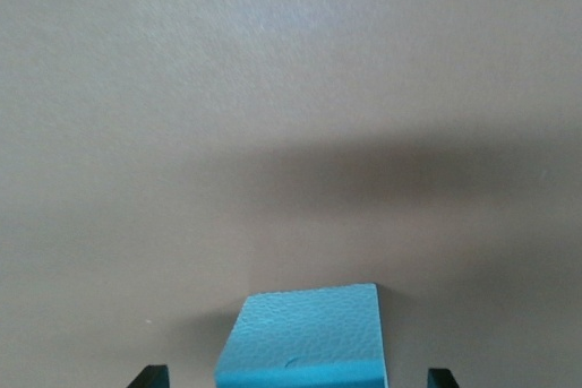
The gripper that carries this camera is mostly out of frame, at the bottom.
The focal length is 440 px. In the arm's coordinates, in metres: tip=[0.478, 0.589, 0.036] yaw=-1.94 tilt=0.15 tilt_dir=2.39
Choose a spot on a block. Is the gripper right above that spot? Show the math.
Block: at (301, 367)
Spot straight below the gripper: (302, 378)
Offset right in the picture ≈ 0.002 m
Offset up in the picture ≈ 0.014 m
Picture right, in the arm's axes = (cos(yaw), sin(yaw)) = (cos(-1.94), sin(-1.94)) = (-0.361, -0.933)
Picture up, in the arm's axes = (-sin(yaw), cos(yaw)) = (0.933, -0.361)
Move = offset right × picture right + offset up × picture up = 0.002 × (-0.361, -0.933) + 0.014 × (0.933, -0.361) = (0.012, -0.007) m
Goal = tip + move = (0.478, 0.589) + (0.012, -0.007) = (0.490, 0.582) m
Length of the move = √(0.012² + (-0.007)²) = 0.014 m
Lined up (within 0.02 m)? 0.014 < 0.02, so yes
